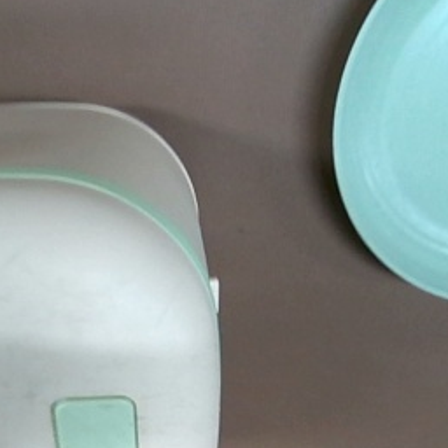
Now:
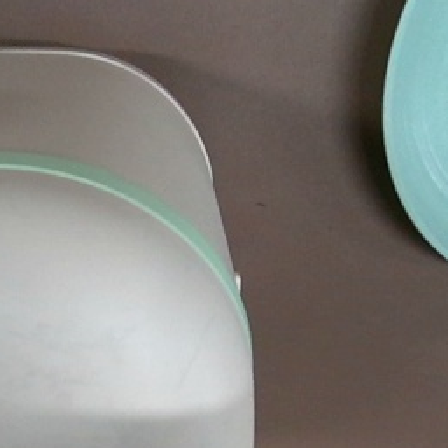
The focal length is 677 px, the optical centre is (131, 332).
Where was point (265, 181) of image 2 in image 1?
[244, 210]
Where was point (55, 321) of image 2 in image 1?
[69, 276]
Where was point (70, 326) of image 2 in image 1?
[80, 280]
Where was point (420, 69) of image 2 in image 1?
[363, 117]
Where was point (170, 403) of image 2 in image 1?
[151, 339]
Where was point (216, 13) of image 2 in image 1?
[199, 76]
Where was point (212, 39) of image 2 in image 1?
[197, 96]
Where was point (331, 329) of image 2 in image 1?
[307, 339]
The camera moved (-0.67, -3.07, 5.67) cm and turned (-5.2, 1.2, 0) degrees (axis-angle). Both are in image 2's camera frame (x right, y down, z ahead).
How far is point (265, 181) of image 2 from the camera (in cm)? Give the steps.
Same point in image 1: (244, 210)
Lens distortion: small
With the camera's turn undone = (244, 210) rotated by (5.2, -1.2, 0) degrees = (232, 146)
Shift in y = 146 - 181 = -35 px
Pixels from centre = 146 - 332 = -186 px
Depth = (focal length * move down - pixels from centre * move ahead) / shift = (677 * (-3.07) - (-186) * 5.67) / (-35) = (-2078.39 - (-1054.62)) / (-35) = -1023.77 / (-35) = 29.3 cm
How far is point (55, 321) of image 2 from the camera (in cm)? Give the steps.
Same point in image 1: (69, 276)
Lens distortion: small
With the camera's turn undone = (69, 276) rotated by (5.2, -1.2, 0) degrees = (54, 213)
Shift in y = 213 - 321 = -108 px
Pixels from centre = 213 - 332 = -119 px
Depth = (focal length * move down - pixels from centre * move ahead) / shift = (677 * (-3.07) - (-119) * 5.67) / (-108) = (-2078.39 - (-674.73)) / (-108) = -1403.66 / (-108) = 13.0 cm
